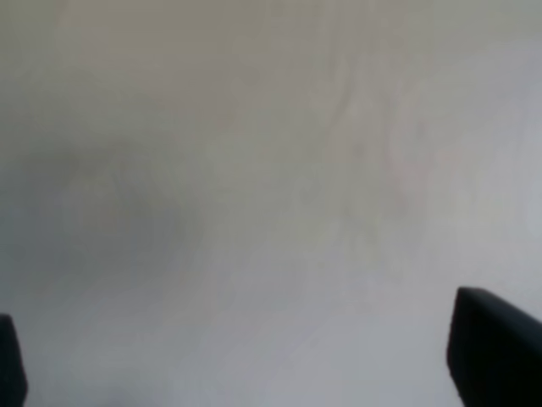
The spot at pixel (476, 75) is at a depth of 474 millimetres.
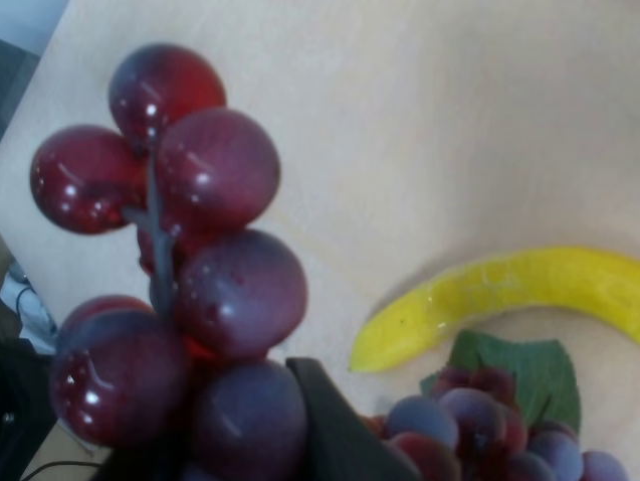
The spot at pixel (366, 64) is at a depth of 409 millimetres.
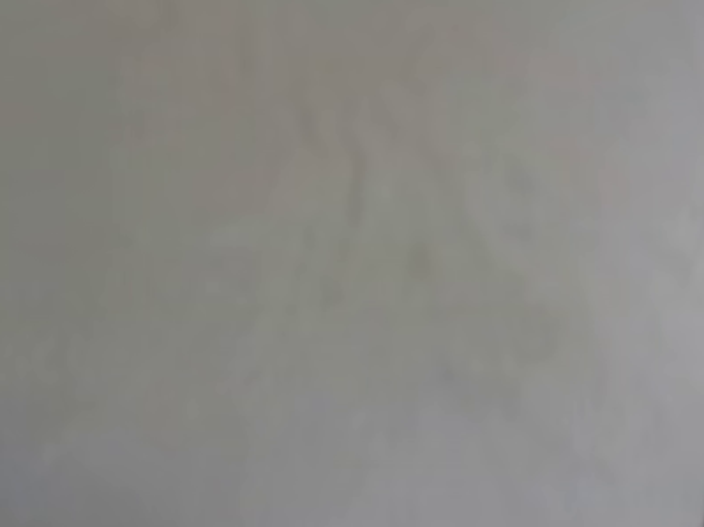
The spot at pixel (440, 378) is at a depth of 404 millimetres.
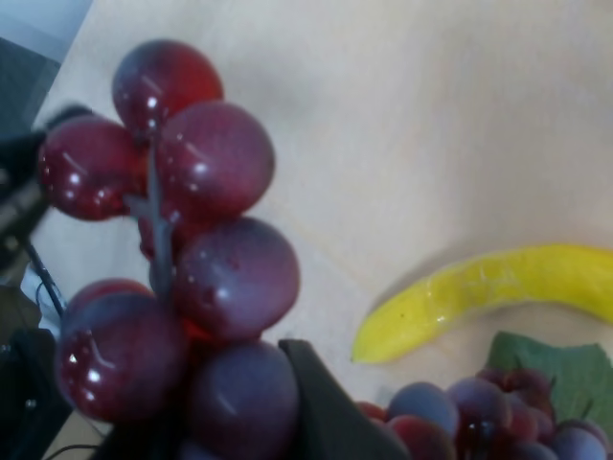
The spot at pixel (379, 309) is at a depth of 356 millimetres.
